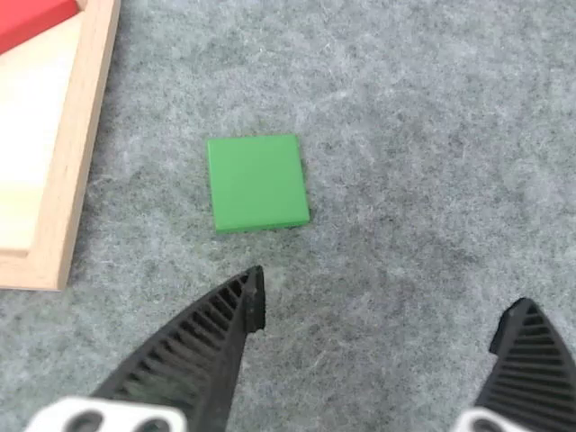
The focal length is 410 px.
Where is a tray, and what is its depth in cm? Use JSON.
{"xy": [73, 153], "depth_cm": 14.5}
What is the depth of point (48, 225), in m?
0.14
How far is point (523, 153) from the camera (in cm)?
19.0
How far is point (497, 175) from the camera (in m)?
0.18
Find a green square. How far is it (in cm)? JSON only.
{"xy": [258, 183], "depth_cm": 15.6}
